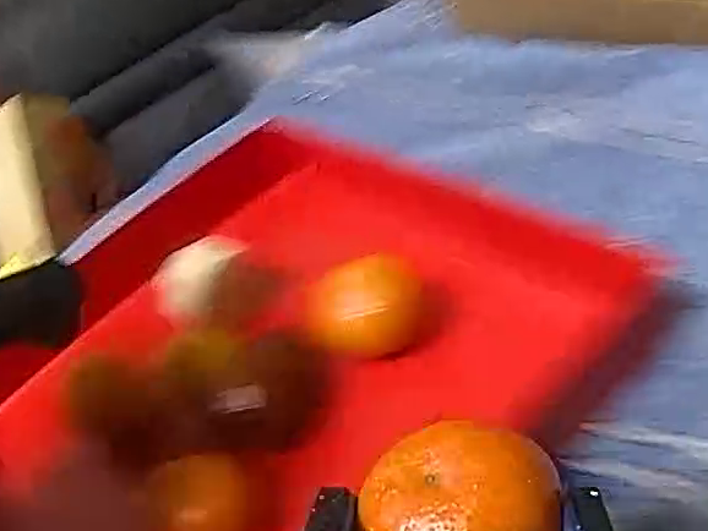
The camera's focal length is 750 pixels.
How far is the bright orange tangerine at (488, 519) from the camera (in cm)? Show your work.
Real span ~ 3.1 cm
Endpoints: (359, 519), (561, 519)
Apparent span = 561 - 359 = 202 px
Depth = focal length * real span / apparent span = 750 * 3.1 / 202 = 11.5 cm
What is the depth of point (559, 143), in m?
0.331
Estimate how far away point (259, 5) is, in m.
1.077
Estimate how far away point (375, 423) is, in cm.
24.2
